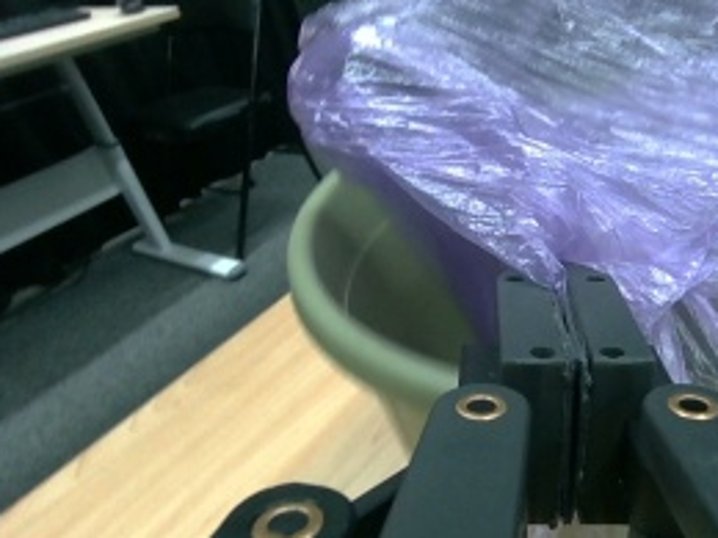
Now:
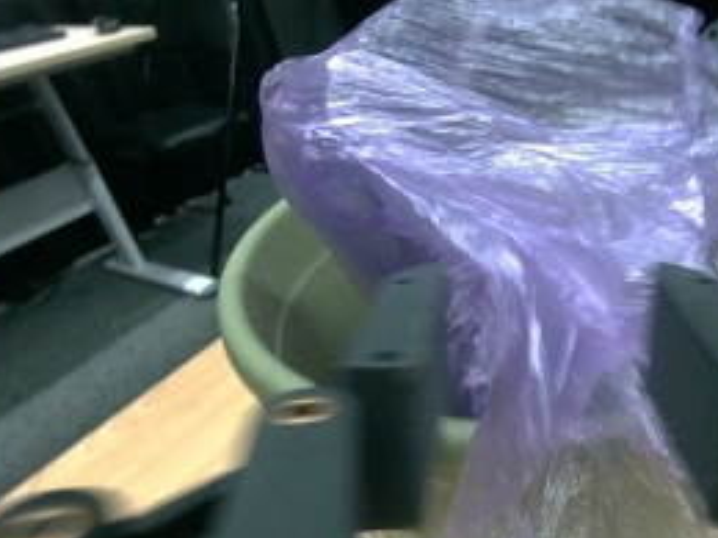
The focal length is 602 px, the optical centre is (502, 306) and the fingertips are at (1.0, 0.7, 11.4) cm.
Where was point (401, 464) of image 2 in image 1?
[558, 456]
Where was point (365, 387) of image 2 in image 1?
[522, 382]
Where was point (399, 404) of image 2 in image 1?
[559, 397]
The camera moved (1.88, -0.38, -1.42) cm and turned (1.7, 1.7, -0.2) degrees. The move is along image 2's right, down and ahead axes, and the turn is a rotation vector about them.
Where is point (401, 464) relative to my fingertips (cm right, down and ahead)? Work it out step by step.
Same point in image 1: (558, 456)
Lens distortion: small
Corrected for the turn = (558, 456) rotated by (-1.7, -1.7, 0.2) degrees = (540, 475)
Shift in x = 540 − 401 = 139 px
Pixels from centre = 540 − 502 = 38 px
Depth = (focal length × move right − pixels from centre × move ahead) ÷ shift = (602 × 1.88 − 38 × (-1.42)) ÷ 139 = (1131.76 − (-53.96)) ÷ 139 = 1185.72 ÷ 139 = 8.5 cm
Right of the camera = (x − centre x) × depth ÷ focal length = (401 − 502) × 8.5 ÷ 602 = -1.4 cm
Down from the camera = (y − centre y) × depth ÷ focal length = (464 − 306) × 8.5 ÷ 602 = 2.2 cm
From the fingertips = (right, down, depth) − fingertips = (-1.4, 2.2, 8.5) − (1.0, 0.7, 11.4) = (-2.4, 1.5, -2.9) cm
Between the fingers? maybe
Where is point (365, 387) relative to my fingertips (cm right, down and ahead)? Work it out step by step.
Same point in image 1: (522, 382)
Lens distortion: small
Corrected for the turn = (522, 382) rotated by (-1.7, -1.7, 0.2) degrees = (504, 400)
Shift in x = 504 − 365 = 139 px
Pixels from centre = 504 − 502 = 2 px
Depth = (focal length × move right − pixels from centre × move ahead) ÷ shift = (602 × 1.88 − 2 × (-1.42)) ÷ 139 = (1131.76 − (-2.84)) ÷ 139 = 1134.6 ÷ 139 = 8.2 cm
Right of the camera = (x − centre x) × depth ÷ focal length = (365 − 502) × 8.2 ÷ 602 = -1.9 cm
Down from the camera = (y − centre y) × depth ÷ focal length = (387 − 306) × 8.2 ÷ 602 = 1.1 cm
From the fingertips = (right, down, depth) − fingertips = (-1.9, 1.1, 8.2) − (1.0, 0.7, 11.4) = (-2.9, 0.4, -3.2) cm
Between the fingers? maybe
